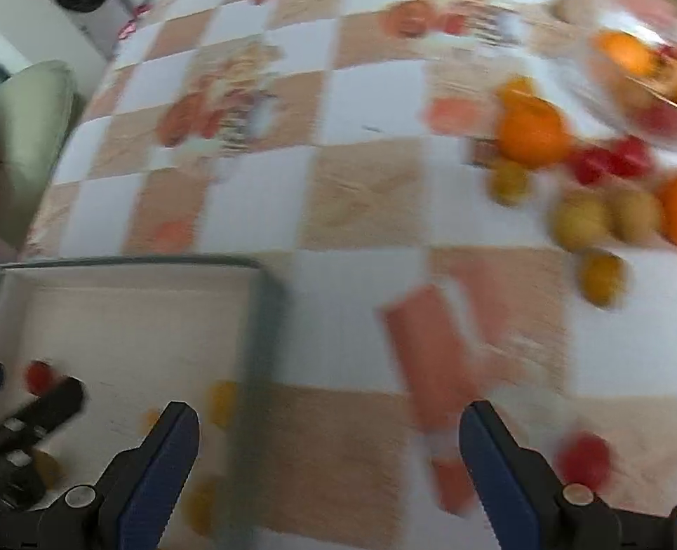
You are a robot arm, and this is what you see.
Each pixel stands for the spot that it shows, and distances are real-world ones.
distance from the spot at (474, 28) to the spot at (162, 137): 0.231 metres.
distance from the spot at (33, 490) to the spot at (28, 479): 0.005 metres.
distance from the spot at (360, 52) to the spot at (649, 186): 0.196 metres.
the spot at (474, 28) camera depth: 0.244 metres.
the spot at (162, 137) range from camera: 0.284 metres.
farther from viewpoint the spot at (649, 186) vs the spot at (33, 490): The spot at (649, 186).
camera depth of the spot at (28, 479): 0.106 metres.
